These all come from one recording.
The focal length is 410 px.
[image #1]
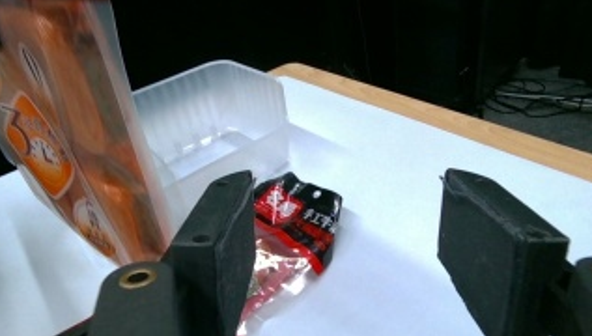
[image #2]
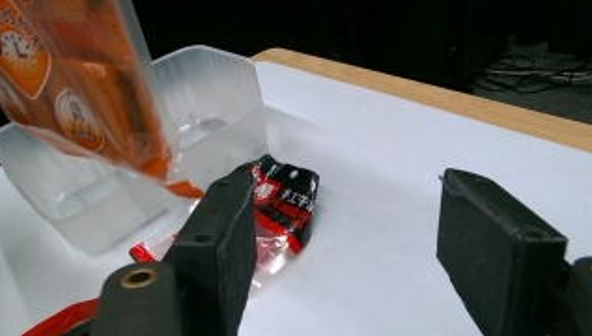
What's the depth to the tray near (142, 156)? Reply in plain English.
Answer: The camera sees the tray near (142, 156) at a depth of 0.233 metres.
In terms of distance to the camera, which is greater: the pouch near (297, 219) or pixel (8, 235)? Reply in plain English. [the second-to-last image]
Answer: Of the pouch near (297, 219) and pixel (8, 235), the one farther from the camera is pixel (8, 235).
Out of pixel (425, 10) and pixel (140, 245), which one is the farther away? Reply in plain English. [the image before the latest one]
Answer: Comparing pixel (425, 10) with pixel (140, 245), the object at greater depth is pixel (425, 10).
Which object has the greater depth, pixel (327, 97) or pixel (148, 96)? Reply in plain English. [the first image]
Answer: Seen from the camera, of pixel (327, 97) and pixel (148, 96) the further one is pixel (327, 97).
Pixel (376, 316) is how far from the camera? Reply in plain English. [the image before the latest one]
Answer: Pixel (376, 316) is at a depth of 0.282 metres.
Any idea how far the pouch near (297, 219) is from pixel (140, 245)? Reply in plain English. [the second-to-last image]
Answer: Taking depth into account, the pouch near (297, 219) and pixel (140, 245) are 0.160 metres apart.
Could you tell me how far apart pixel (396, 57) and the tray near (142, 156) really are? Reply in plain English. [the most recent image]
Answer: The distance of pixel (396, 57) from the tray near (142, 156) is about 1.641 metres.
